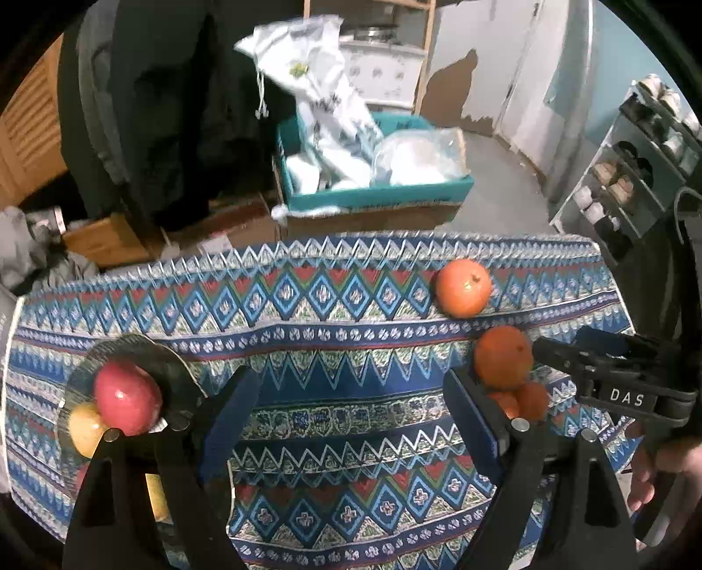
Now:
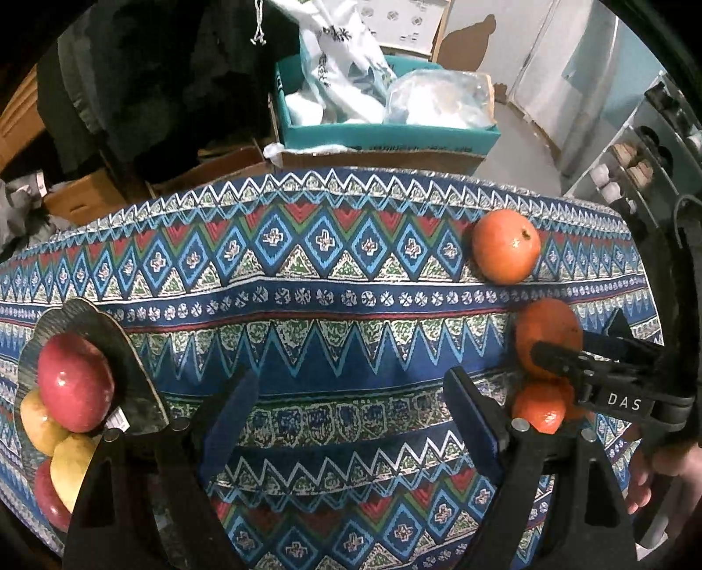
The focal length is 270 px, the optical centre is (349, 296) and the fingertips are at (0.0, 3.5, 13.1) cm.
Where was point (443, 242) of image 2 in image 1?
[414, 289]
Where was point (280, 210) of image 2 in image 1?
[290, 272]
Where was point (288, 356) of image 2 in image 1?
[299, 375]
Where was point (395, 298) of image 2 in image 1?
[375, 333]
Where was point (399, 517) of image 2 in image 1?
[383, 495]
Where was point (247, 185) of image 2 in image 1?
[263, 251]
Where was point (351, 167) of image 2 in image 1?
[341, 234]
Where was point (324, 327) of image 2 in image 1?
[324, 355]
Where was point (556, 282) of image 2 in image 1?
[518, 310]
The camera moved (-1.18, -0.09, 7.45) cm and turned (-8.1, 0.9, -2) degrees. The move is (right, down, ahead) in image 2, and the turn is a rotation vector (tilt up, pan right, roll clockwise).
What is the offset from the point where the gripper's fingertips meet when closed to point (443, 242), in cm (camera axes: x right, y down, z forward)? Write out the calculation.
In image 1: (414, 289)
Lens distortion: too large to triangulate
Depth by eye: about 21.5 cm
Right of the camera: about 8.0 cm
Down from the camera: about -4.5 cm
Offset = (right, down, depth) - fingertips = (8.0, -4.5, 21.5) - (0.0, 3.5, 13.1) = (8.0, -8.0, 8.4) cm
Would closing now pinch that exact spot? no
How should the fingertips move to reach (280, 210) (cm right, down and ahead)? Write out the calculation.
In image 1: (290, 272)
Lens distortion: too large to triangulate
Depth by eye: about 18.3 cm
Right of the camera: about -5.0 cm
Down from the camera: about -6.2 cm
Offset = (right, down, depth) - fingertips = (-5.0, -6.2, 18.3) - (0.0, 3.5, 13.1) = (-5.0, -9.7, 5.2) cm
Would closing now pinch that exact spot? no
